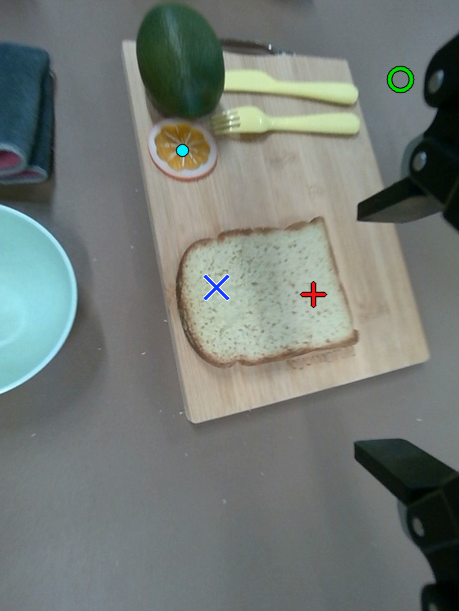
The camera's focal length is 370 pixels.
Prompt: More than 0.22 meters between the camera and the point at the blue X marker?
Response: yes

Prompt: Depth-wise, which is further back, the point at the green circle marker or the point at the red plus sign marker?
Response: the point at the green circle marker

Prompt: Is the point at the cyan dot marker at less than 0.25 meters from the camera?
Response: no

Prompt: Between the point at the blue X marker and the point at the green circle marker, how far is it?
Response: about 0.360 meters

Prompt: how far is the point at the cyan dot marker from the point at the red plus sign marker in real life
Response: about 0.166 meters

